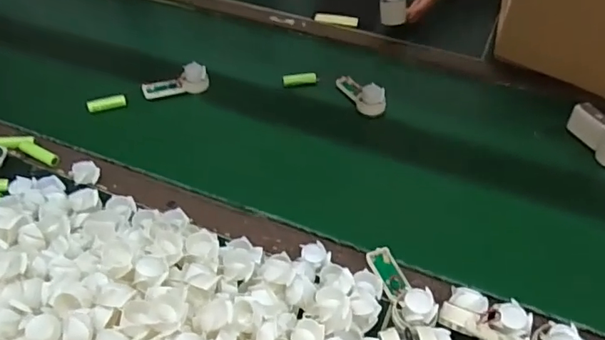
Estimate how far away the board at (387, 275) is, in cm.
50.3
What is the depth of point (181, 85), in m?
0.726
